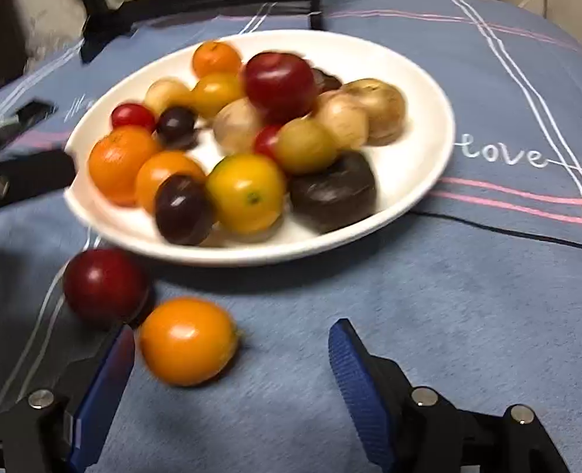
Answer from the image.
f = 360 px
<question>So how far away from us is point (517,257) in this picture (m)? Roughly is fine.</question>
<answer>0.16 metres</answer>
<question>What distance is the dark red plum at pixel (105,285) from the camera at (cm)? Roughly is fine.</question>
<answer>13 centimetres</answer>
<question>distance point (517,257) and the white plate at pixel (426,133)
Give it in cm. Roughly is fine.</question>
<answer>9 centimetres</answer>
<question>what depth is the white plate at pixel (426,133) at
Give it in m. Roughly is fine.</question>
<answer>0.20 metres</answer>
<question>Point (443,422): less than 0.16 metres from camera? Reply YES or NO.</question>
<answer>YES</answer>
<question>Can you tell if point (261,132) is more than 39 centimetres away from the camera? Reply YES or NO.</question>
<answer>NO</answer>
